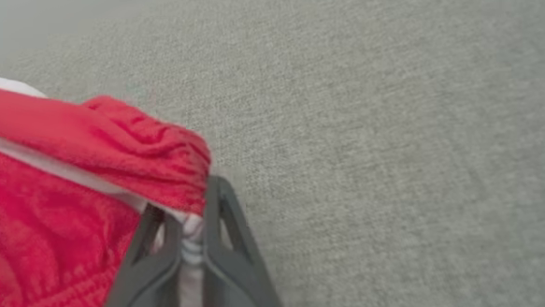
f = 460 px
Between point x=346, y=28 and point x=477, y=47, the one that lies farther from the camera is point x=346, y=28.
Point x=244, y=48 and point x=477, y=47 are 8.1 centimetres apart.
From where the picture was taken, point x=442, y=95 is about 13.7 centimetres away.
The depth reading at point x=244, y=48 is 18.6 centimetres.
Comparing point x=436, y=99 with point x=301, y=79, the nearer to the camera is point x=436, y=99.
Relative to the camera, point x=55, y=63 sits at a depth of 24.3 centimetres.
